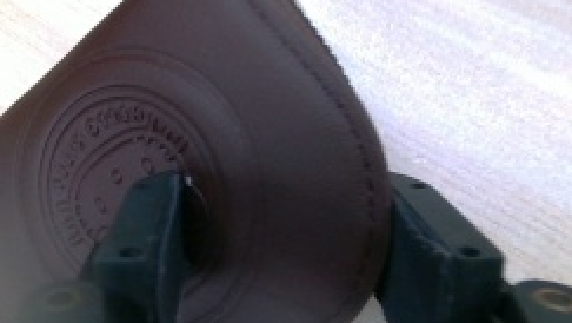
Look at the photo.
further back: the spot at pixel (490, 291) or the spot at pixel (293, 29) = the spot at pixel (293, 29)
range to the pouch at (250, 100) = 3.7 inches
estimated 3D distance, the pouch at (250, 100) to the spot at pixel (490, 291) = 1.9 inches
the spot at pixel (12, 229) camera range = 4.7 inches
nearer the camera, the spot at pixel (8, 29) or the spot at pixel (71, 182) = the spot at pixel (71, 182)
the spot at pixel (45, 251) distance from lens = 4.1 inches
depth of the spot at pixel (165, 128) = 3.6 inches
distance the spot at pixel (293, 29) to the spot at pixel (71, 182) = 2.2 inches
